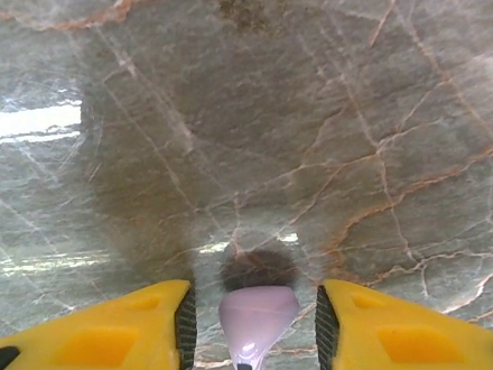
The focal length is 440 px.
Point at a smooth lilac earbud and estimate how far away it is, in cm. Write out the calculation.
Location: (254, 314)
Edge pixels: (226, 338), (294, 319)
Apparent size = √((294 − 226)² + (338 − 319)²) = 71 px
Physical size ≈ 1.5 cm
Distance = focal length × physical size ÷ apparent size = 440 × 1.5 ÷ 71 = 9.3 cm
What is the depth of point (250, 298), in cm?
9.0
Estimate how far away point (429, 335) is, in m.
0.069
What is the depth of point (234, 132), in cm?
7.2
